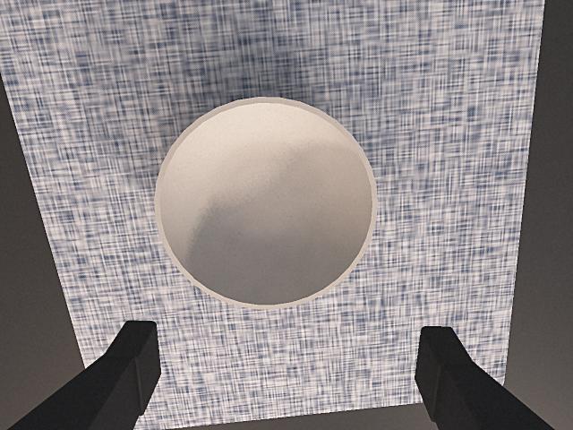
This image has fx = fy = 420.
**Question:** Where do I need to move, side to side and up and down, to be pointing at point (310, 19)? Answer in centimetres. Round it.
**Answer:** right 1 cm / up 11 cm

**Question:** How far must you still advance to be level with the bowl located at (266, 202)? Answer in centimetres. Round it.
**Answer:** approximately 14 cm

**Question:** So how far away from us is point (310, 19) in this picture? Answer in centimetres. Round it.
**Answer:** approximately 23 cm

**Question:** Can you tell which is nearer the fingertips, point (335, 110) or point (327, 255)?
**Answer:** point (327, 255)

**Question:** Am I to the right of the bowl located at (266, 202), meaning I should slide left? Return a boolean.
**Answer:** true

